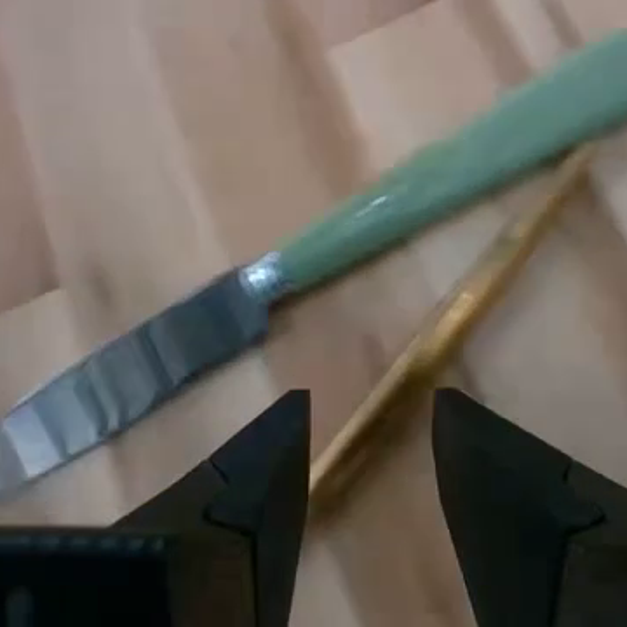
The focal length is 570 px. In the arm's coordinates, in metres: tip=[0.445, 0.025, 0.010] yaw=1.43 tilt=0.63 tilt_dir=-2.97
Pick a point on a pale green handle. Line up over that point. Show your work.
Pale green handle: at (464, 148)
Going straight down, the gripper lands at: (387, 422)
Error right in the picture ≈ 0.020 m
Error up in the picture ≈ 0.059 m
Picture right, in the arm's axes = (cos(yaw), sin(yaw)) = (cos(1.43), sin(1.43)) = (0.140, 0.990)
Picture up, in the arm's axes = (-sin(yaw), cos(yaw)) = (-0.990, 0.140)
Move = error right · picture right + error up · picture up = 0.020 · (0.140, 0.990) + 0.059 · (-0.990, 0.140) = (-0.056, 0.028) m
New position = tip + move = (0.445, 0.025) + (-0.056, 0.028) = (0.389, 0.053) m
Distance to move = √((-0.056)² + 0.028²) = 0.063 m
Already lined up (within 0.02 m)? 0.063 ≥ 0.02, so no
